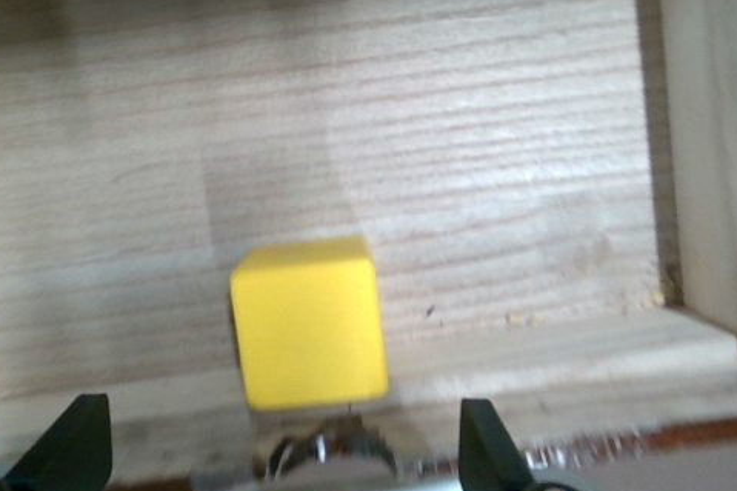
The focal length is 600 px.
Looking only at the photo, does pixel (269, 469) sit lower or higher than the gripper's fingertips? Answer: lower
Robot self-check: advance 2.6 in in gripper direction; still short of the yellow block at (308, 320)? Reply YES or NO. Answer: NO
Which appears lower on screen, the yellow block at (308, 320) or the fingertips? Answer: the fingertips
